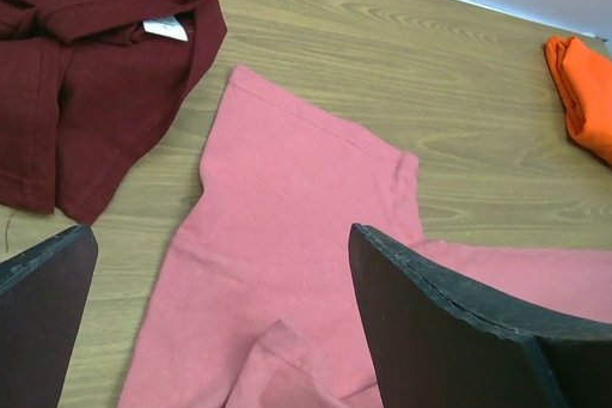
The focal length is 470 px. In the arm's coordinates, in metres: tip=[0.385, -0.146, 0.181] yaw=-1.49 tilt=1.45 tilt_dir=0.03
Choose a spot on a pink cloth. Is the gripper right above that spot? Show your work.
Pink cloth: at (251, 367)
Spot straight below the gripper: (134, 343)
Gap right in the image ≈ 0.076 m
Gap up in the image ≈ -0.009 m
Image right, in the arm's axes = (cos(yaw), sin(yaw)) = (cos(-1.49), sin(-1.49)) = (0.081, -0.997)
Image up, in the arm's axes = (-sin(yaw), cos(yaw)) = (0.997, 0.081)
Move = gap right × image right + gap up × image up = 0.076 × (0.081, -0.997) + (-0.009) × (0.997, 0.081) = (-0.003, -0.077) m
Target = tip + move = (0.385, -0.146) + (-0.003, -0.077) = (0.382, -0.223) m
Length of the move = √((-0.003)² + (-0.077)²) = 0.077 m
Lined up (within 0.02 m)? 0.077 ≥ 0.02, so no
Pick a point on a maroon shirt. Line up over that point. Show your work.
Maroon shirt: at (25, 86)
Spot straight below the gripper: (134, 343)
Gap right in the image ≈ -0.085 m
Gap up in the image ≈ 0.116 m
Image right, in the arm's axes = (cos(yaw), sin(yaw)) = (cos(-1.49), sin(-1.49)) = (0.081, -0.997)
Image up, in the arm's axes = (-sin(yaw), cos(yaw)) = (0.997, 0.081)
Move = gap right × image right + gap up × image up = -0.085 × (0.081, -0.997) + 0.116 × (0.997, 0.081) = (0.109, 0.094) m
Target = tip + move = (0.385, -0.146) + (0.109, 0.094) = (0.494, -0.052) m
Length of the move = √(0.109² + 0.094²) = 0.144 m
Lined up before the move (within 0.02 m)? 0.144 ≥ 0.02, so no
